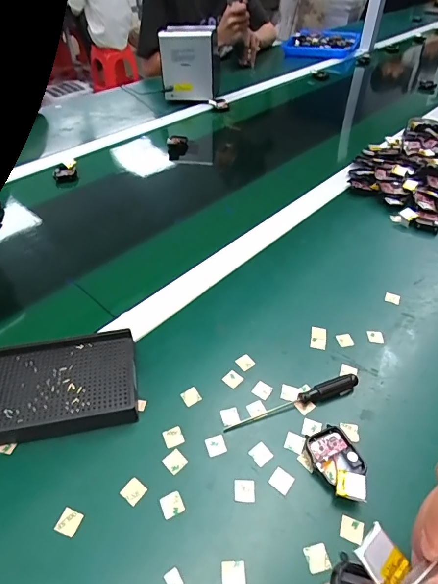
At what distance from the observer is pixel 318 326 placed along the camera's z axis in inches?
16.24

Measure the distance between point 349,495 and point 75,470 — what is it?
21.5 centimetres

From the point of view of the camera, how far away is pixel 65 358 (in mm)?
363

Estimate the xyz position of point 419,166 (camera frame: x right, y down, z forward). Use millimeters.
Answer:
(335, -209, 626)

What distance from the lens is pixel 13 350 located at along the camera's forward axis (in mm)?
367

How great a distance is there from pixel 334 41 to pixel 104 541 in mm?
1677

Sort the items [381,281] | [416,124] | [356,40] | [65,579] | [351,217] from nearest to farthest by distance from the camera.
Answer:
[65,579] → [381,281] → [351,217] → [416,124] → [356,40]

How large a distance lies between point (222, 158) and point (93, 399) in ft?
4.089

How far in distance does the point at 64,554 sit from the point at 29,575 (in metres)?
0.023

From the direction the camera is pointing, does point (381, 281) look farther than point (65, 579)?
Yes

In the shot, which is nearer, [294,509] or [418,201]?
[294,509]

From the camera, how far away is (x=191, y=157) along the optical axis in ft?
3.496

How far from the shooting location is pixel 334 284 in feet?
1.513

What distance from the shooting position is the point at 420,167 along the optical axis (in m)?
0.626

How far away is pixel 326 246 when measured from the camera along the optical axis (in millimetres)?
522

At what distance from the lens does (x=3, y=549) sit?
0.264 meters

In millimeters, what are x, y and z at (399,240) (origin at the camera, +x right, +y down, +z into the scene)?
(255, -73, 531)

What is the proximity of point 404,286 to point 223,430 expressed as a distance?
289 mm

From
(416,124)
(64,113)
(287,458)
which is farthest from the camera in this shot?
(64,113)

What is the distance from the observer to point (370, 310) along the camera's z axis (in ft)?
1.405

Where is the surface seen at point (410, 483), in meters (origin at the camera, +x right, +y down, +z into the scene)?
(0.152, 0.152, 0.296)

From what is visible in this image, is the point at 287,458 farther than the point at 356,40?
No

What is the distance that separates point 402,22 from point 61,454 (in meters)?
2.854
